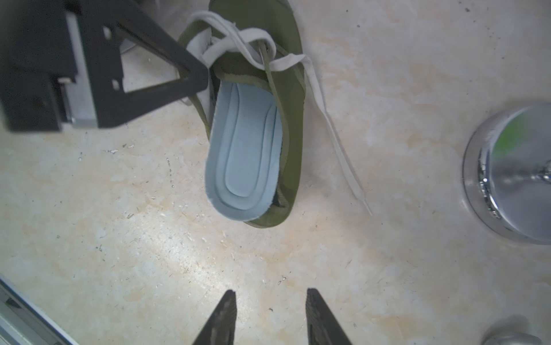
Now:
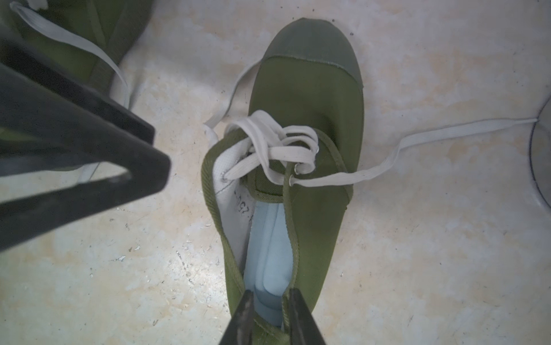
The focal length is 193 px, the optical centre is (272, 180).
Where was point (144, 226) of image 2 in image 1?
[143, 129]
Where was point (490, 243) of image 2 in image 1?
[423, 217]
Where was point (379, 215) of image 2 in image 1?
[345, 173]
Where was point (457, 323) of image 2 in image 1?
[384, 275]
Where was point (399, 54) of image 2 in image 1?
[391, 53]
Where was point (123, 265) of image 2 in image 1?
[113, 158]
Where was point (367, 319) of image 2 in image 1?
[315, 255]
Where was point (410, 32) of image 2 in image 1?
[404, 39]
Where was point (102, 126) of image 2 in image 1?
moved
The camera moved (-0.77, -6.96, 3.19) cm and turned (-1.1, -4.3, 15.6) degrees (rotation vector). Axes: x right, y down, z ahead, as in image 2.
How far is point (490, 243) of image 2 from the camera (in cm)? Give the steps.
Match in image 1: (423, 217)
Lens distortion: small
Corrected for the turn = (423, 217) rotated by (1.1, 4.3, -15.6) degrees = (452, 169)
Disparity in y = 169 - 243 = -74 px
Pixels from centre = 169 - 180 = -11 px
Depth = (focal length · move down - pixels from centre · move ahead) / disparity = (193 · (-6.96) - (-11) · 3.19) / (-74) = (-1343.28 - (-35.09)) / (-74) = -1308.19 / (-74) = 17.7 cm
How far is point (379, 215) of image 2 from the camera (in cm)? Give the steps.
Match in image 1: (345, 173)
Lens distortion: small
Corrected for the turn = (345, 173) rotated by (1.1, 4.3, -15.6) degrees = (357, 147)
Disparity in y = 147 - 215 = -68 px
Pixels from centre = 147 - 180 = -33 px
Depth = (focal length · move down - pixels from centre · move ahead) / disparity = (193 · (-6.96) - (-33) · 3.19) / (-68) = (-1343.28 - (-105.27)) / (-68) = -1238.01 / (-68) = 18.2 cm
